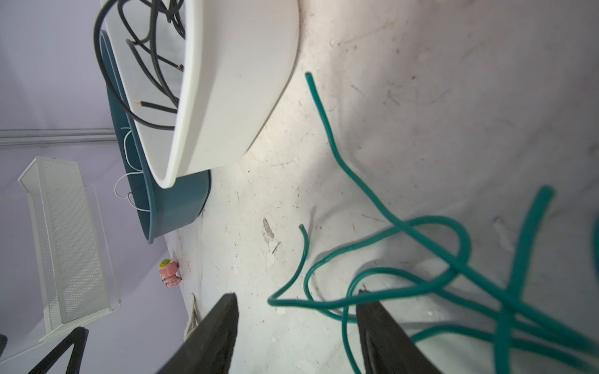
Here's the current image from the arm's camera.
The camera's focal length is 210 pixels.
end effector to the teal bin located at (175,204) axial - 13.2 cm
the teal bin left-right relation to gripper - left
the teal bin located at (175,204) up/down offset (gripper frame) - down: 3.7 cm
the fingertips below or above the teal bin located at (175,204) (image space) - below
